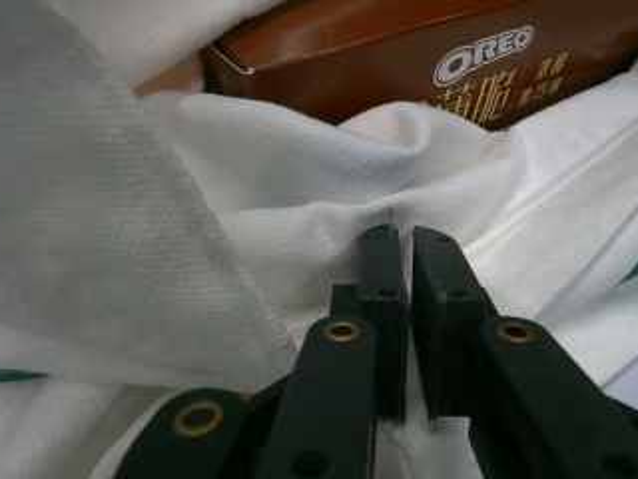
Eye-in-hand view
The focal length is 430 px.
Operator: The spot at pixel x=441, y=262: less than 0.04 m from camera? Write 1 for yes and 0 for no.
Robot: 0
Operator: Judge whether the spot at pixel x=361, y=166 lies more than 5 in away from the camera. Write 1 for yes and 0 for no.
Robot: 0
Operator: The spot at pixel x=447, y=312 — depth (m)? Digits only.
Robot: 0.072
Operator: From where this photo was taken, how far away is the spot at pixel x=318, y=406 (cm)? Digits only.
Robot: 5.3
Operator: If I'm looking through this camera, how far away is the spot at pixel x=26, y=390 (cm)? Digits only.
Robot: 8.8
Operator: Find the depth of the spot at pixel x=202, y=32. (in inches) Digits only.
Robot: 4.1
